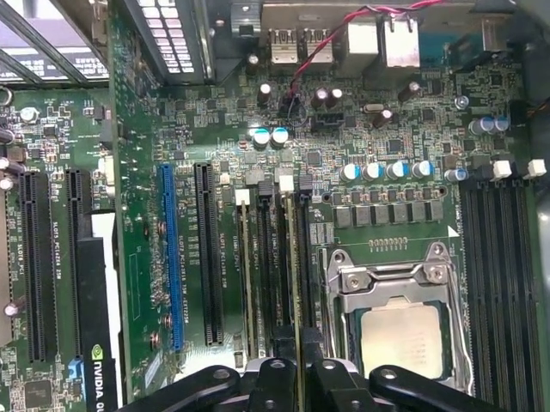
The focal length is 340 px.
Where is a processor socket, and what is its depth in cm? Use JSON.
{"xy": [400, 331], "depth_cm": 17.6}
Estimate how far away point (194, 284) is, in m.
0.174
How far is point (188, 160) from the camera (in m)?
0.175
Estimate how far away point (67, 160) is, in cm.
16.9
